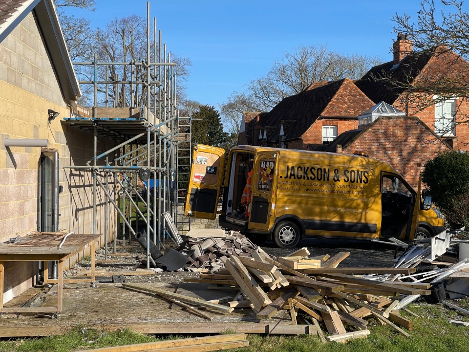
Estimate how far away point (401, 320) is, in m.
7.03
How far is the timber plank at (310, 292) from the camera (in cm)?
719.5
